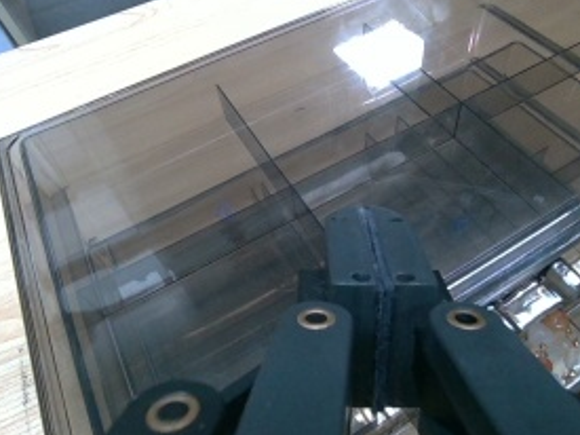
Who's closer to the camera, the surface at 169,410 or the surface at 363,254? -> the surface at 169,410
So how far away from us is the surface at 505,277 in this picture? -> roughly 10.8 centimeters
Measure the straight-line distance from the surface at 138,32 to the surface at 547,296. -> roughly 35.8 centimeters
